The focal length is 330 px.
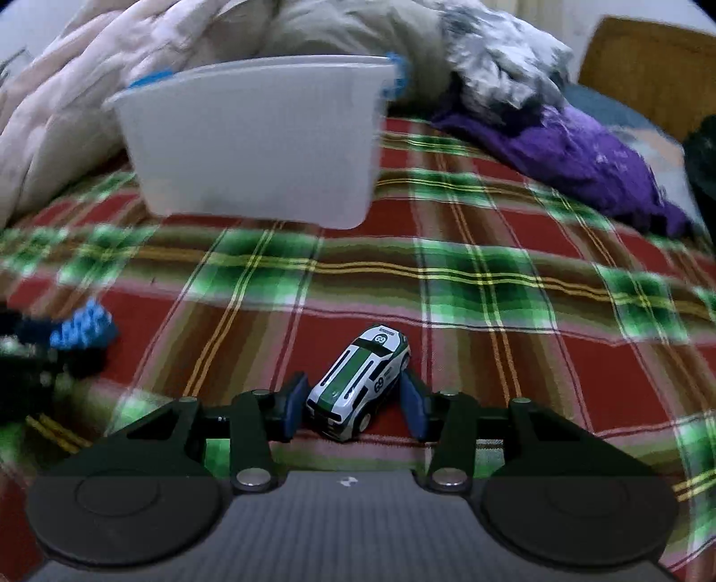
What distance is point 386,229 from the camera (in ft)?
0.862

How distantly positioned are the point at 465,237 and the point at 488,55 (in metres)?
0.389

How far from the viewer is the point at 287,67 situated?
6.91 inches

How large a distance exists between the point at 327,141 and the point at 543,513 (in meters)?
0.240

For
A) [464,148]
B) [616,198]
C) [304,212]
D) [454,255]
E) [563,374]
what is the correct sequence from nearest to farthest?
[563,374] < [454,255] < [304,212] < [616,198] < [464,148]

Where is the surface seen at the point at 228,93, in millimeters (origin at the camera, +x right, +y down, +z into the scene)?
(-90, -149, 194)

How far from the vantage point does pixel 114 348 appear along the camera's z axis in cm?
17.0

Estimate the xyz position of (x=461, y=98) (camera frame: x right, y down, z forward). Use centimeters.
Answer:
(18.7, -35.2, 48.4)

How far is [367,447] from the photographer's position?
0.131 metres

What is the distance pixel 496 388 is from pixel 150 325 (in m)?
0.207

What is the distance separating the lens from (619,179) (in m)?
0.299

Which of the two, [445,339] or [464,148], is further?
[464,148]

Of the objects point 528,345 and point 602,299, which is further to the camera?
point 602,299

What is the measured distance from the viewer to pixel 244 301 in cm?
20.1

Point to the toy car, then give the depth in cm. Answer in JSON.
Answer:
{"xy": [360, 384], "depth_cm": 11.8}

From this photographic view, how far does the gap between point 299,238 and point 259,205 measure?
0.177ft

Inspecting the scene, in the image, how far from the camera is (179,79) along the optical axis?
18.4 centimetres

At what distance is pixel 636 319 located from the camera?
0.189 metres
